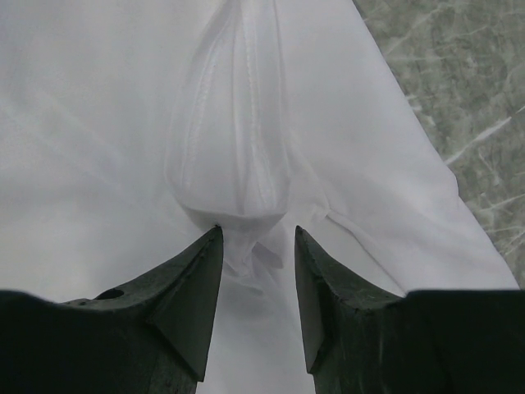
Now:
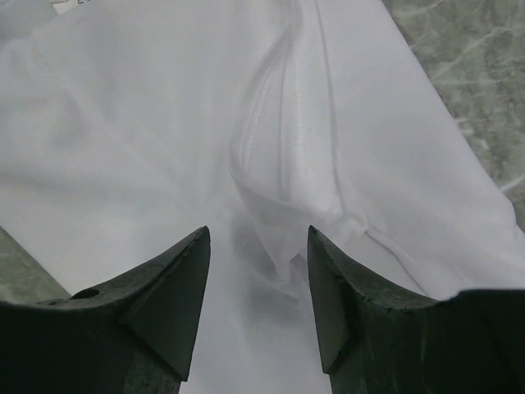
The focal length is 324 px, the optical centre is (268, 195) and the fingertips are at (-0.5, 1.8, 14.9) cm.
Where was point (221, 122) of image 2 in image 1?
[163, 107]
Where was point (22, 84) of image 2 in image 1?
out of view
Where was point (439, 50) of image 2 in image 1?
[390, 25]
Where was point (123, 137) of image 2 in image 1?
[44, 128]
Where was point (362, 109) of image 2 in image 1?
[317, 88]
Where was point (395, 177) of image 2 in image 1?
[353, 158]
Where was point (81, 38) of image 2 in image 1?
out of view
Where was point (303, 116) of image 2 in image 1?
[257, 97]
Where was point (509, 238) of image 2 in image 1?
[453, 209]
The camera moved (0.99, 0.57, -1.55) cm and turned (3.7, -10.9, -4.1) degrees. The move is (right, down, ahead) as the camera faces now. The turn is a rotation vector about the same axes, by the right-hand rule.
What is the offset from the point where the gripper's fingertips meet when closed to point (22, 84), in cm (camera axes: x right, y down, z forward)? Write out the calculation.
Match in image 1: out of view, so can't triangulate
Depth by eye ≈ 17.0 cm
Right of the camera ≈ -13.1 cm
Down from the camera ≈ -5.9 cm
From the fingertips = (right, down, depth) − fingertips = (-13.1, -5.9, 17.0) − (-0.5, 1.8, 14.9) = (-12.6, -7.7, 2.1) cm
Between the fingers? no
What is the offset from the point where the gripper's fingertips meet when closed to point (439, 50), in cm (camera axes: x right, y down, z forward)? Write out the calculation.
Match in image 1: (390, 25)
Lens distortion: small
Without the rotation = (390, 25) rotated by (-3.7, 10.9, 4.1) degrees = (474, 48)
Parallax in x = 474 − 439 = 35 px
Pixels from centre = 474 − 268 = 206 px
Depth = (focal length × move right − pixels from centre × move ahead) ÷ parallax = (324 × 0.99 − 206 × (-1.55)) ÷ 35 = (320.76 − (-319.3)) ÷ 35 = 640.06 ÷ 35 = 18.3 cm
Right of the camera ≈ 9.8 cm
Down from the camera ≈ -8.3 cm
From the fingertips = (right, down, depth) − fingertips = (9.8, -8.3, 18.3) − (-0.5, 1.8, 14.9) = (10.3, -10.1, 3.4) cm
Between the fingers? no
